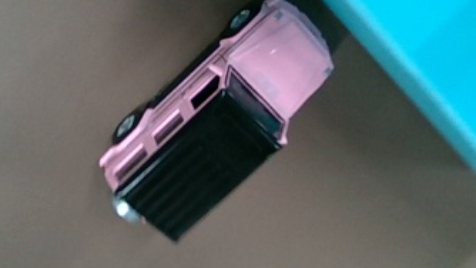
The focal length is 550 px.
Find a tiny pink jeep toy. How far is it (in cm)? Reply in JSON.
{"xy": [181, 153], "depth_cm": 25.2}
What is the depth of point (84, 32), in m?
0.279
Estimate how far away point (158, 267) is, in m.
0.339
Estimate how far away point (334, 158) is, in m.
0.333
